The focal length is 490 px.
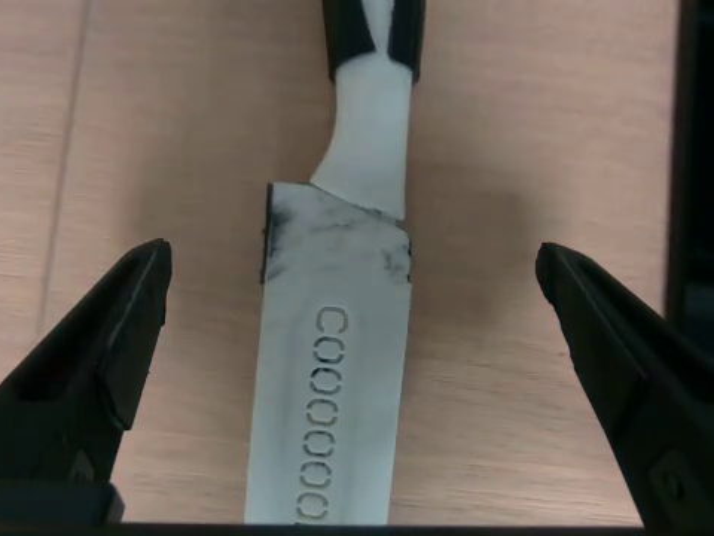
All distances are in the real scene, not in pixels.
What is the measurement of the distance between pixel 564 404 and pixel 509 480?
31mm

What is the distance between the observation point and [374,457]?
0.477 ft

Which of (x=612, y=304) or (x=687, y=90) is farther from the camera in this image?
(x=687, y=90)

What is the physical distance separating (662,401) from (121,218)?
152mm

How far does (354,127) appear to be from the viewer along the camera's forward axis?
148mm

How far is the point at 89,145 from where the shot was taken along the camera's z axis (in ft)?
0.516

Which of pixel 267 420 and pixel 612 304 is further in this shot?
pixel 267 420

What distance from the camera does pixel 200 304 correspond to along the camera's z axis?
15.6cm

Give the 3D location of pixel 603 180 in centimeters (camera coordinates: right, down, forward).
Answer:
(8.5, -3.0, 17.5)

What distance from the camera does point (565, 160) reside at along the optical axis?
6.87 inches

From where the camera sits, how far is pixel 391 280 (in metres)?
0.147

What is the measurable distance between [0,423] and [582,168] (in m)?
0.178

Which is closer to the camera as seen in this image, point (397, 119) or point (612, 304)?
point (612, 304)

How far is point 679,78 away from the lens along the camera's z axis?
17.9cm

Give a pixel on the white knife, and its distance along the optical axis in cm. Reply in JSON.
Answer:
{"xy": [327, 402], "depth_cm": 14.3}

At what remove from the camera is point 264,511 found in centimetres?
14.2

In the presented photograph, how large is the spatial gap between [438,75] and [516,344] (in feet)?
0.316

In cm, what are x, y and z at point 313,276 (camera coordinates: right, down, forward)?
(-1.4, 0.2, 14.6)
